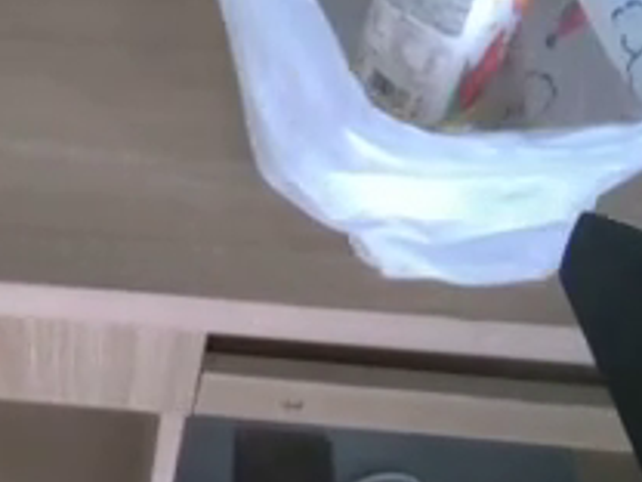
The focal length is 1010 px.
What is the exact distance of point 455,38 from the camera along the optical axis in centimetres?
48.1

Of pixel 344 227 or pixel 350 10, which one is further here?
pixel 350 10

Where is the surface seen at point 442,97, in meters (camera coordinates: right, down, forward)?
(0.053, -0.066, 0.507)

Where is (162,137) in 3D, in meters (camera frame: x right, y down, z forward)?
(-0.078, -0.050, 0.501)

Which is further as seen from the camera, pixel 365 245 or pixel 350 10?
pixel 350 10

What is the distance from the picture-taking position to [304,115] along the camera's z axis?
0.412 metres

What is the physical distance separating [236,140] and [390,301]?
0.113 meters

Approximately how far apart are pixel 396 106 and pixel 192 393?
18.3 cm

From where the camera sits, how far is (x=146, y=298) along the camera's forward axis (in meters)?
0.442

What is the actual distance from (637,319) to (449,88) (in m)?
0.389

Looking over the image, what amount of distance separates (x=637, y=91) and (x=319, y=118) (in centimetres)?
13.6

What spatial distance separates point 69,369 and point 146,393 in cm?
5.0

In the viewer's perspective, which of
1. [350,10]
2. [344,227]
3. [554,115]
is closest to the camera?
[344,227]

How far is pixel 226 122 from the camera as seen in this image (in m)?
0.515

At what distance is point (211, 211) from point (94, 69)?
0.107 meters

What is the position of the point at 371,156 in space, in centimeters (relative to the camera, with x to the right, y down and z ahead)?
(1.7, -3.1, 40.2)

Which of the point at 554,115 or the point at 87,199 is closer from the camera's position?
the point at 87,199

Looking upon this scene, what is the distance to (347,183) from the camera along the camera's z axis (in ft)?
1.384

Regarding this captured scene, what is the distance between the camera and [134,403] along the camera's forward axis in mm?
556

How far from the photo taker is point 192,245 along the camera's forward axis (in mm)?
464

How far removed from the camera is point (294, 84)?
41.0cm

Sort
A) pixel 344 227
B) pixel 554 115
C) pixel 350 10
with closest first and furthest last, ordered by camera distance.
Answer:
pixel 344 227, pixel 554 115, pixel 350 10

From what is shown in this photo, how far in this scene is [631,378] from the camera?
4.99 inches
